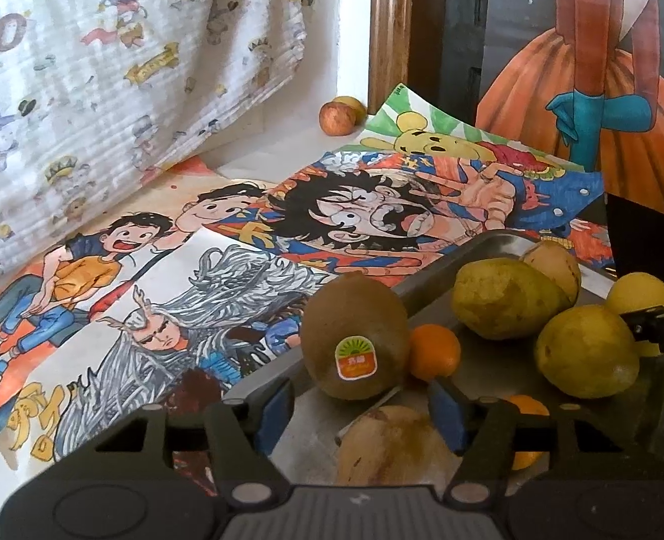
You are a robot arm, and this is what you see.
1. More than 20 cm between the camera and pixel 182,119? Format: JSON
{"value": true}
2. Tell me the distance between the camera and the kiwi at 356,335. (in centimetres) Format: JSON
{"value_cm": 16.1}
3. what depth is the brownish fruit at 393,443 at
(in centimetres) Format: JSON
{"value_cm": 12.7}
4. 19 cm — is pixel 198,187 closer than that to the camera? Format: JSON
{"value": false}
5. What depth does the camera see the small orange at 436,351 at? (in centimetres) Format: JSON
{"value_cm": 19.0}
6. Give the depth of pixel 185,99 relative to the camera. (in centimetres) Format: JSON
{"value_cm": 37.8}
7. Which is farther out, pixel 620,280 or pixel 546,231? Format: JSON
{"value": "pixel 546,231"}
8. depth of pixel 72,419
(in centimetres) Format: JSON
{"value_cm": 16.3}
